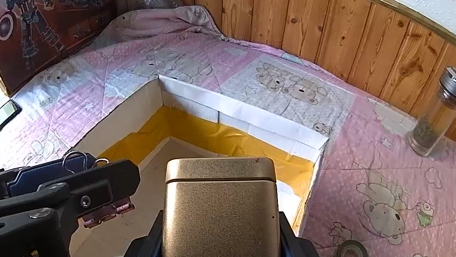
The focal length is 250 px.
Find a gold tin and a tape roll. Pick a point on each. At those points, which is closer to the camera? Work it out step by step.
Gold tin: pixel (220, 209), depth ≈ 9.3 cm
Tape roll: pixel (350, 249), depth ≈ 27.1 cm
Comparison: 9.3 < 27.1
Closer to the camera: gold tin
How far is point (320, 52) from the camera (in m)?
0.52
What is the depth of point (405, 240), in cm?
27.6
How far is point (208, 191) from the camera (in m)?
0.10
